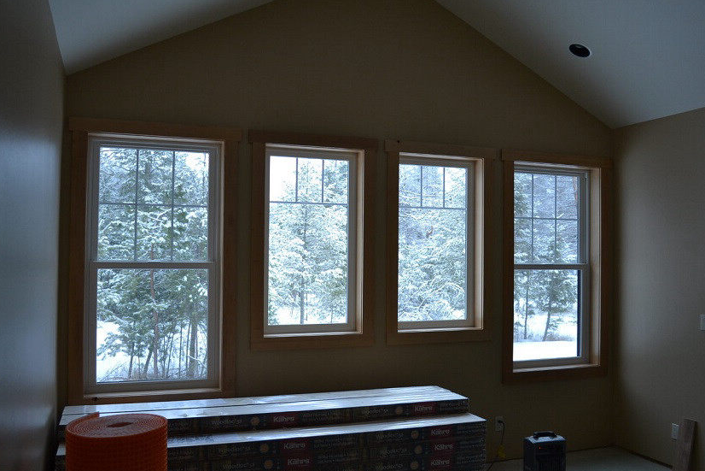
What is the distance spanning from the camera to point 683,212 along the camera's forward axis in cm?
477

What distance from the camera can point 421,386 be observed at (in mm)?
4502

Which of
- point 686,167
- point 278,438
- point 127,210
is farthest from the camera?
point 686,167

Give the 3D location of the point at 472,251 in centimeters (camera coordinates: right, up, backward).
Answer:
(98, -13, -493)

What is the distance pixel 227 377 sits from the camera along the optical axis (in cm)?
410

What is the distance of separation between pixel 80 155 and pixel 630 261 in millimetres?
4426

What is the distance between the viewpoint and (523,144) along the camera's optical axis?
5056mm

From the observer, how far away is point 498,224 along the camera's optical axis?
4950 mm

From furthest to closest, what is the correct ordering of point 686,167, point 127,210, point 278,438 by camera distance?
1. point 686,167
2. point 127,210
3. point 278,438

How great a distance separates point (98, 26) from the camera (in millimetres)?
3286

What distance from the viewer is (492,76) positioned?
16.3ft

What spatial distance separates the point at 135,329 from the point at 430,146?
2.51 m

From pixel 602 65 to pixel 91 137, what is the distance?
148 inches

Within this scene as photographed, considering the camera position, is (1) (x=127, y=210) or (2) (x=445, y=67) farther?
(2) (x=445, y=67)

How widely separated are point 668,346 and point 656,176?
4.55 feet

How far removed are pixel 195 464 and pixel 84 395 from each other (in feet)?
3.56

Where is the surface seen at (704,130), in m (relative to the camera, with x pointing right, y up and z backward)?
(2.68, 0.80, -4.60)

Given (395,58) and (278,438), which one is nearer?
(278,438)

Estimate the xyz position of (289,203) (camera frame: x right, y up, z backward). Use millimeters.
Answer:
(-454, 229, -4392)

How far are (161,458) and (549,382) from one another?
12.1ft

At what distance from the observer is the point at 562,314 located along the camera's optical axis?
208 inches

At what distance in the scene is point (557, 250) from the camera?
5269 millimetres

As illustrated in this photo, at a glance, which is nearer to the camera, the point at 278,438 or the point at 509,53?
the point at 278,438
